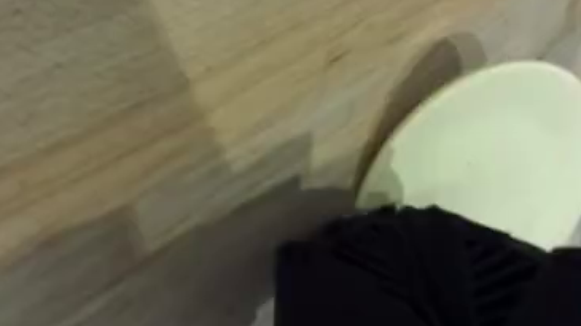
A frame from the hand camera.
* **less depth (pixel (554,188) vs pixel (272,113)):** pixel (272,113)
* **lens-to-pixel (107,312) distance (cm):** 12.7
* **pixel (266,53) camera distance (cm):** 13.9
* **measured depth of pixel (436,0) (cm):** 19.7
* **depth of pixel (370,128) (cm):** 18.5
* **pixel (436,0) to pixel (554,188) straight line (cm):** 8.5
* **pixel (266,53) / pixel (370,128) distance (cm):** 5.7
